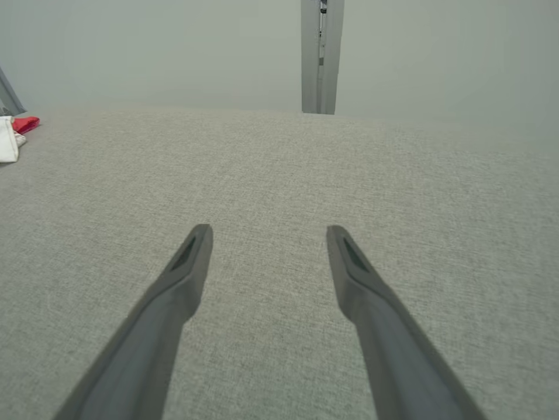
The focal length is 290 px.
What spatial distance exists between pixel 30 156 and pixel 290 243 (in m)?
0.34

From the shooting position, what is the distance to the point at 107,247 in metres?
0.20

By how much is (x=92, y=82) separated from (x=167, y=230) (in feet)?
2.63

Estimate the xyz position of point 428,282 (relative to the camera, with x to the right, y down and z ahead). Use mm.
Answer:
(85, 42, 172)

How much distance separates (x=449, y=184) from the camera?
0.24 m

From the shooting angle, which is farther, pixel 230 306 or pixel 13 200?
pixel 13 200

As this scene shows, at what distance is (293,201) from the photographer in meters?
0.23

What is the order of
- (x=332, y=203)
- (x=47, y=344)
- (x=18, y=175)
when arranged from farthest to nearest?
(x=18, y=175)
(x=332, y=203)
(x=47, y=344)

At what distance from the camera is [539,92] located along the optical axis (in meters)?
0.53

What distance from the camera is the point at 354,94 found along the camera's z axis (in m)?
0.62

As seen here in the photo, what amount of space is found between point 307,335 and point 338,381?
2.5cm

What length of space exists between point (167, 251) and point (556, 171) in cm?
32.1

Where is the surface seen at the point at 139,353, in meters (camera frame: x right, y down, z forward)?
(-0.031, 0.032, 0.061)

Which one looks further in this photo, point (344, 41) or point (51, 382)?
point (344, 41)

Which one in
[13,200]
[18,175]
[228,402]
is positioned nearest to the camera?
[228,402]

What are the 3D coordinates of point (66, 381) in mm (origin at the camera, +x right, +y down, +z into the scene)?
(-111, 90, 141)

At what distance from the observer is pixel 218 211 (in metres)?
0.22

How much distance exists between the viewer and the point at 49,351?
0.15 meters

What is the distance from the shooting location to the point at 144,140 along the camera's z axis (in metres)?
0.32

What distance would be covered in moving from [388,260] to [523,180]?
15.2 centimetres

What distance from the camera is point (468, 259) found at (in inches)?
7.21

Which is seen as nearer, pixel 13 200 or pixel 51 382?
pixel 51 382

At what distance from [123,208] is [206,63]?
0.55m
